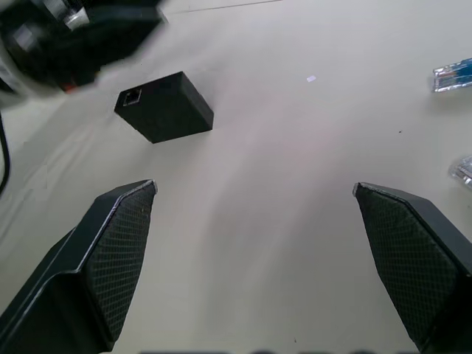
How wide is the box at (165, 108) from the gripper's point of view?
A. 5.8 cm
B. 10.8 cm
A
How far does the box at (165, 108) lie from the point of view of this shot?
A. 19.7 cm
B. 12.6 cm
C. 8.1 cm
A
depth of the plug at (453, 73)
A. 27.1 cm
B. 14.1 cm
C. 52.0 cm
B
